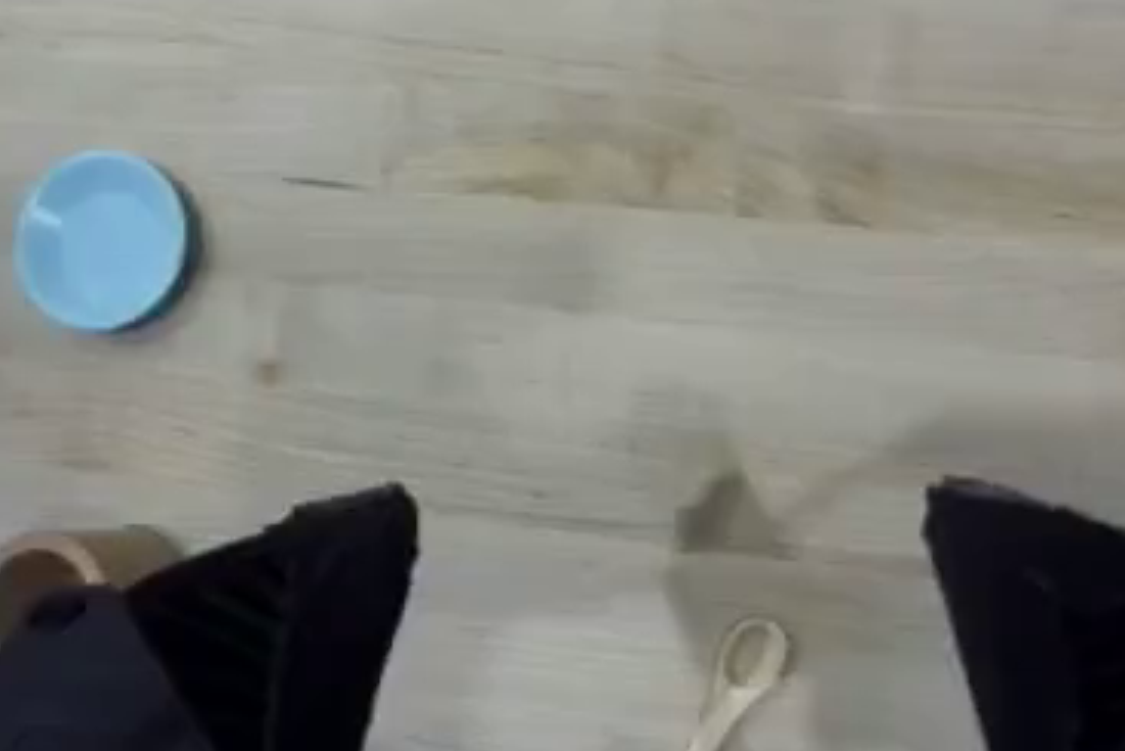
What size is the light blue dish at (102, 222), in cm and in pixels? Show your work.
Real size ~ 7.8 cm
Edges: (102, 151), (102, 329)
Apparent size = 329 - 151 = 178 px
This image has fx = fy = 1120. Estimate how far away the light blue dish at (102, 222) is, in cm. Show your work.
Distance = focal length * real size / apparent size = 1120 * 7.8 / 178 = 49.1 cm
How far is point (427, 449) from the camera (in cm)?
47.3
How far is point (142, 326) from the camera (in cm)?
49.3
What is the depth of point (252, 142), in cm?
49.1
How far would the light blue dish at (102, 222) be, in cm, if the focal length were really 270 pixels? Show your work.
Distance = focal length * real size / apparent size = 270 * 7.8 / 178 = 11.8 cm
